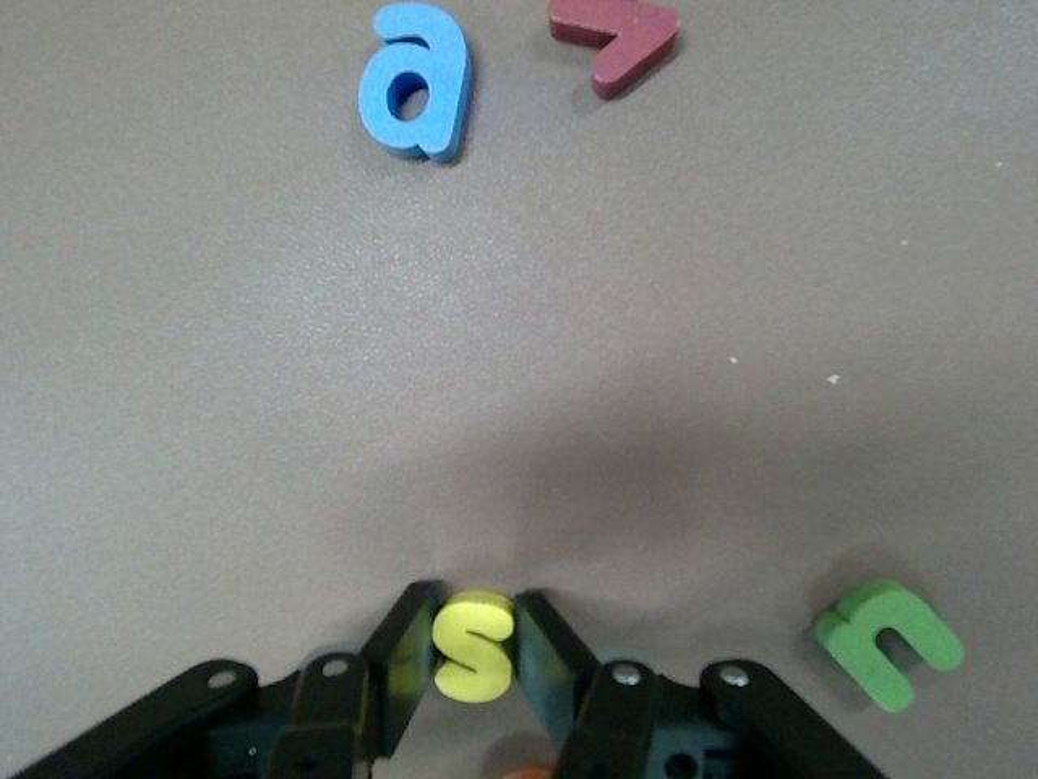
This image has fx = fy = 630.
The width across the yellow letter near 474,620 works out to 16 mm.
The real-world length of the yellow letter near 474,620 comes to approximately 27 mm.
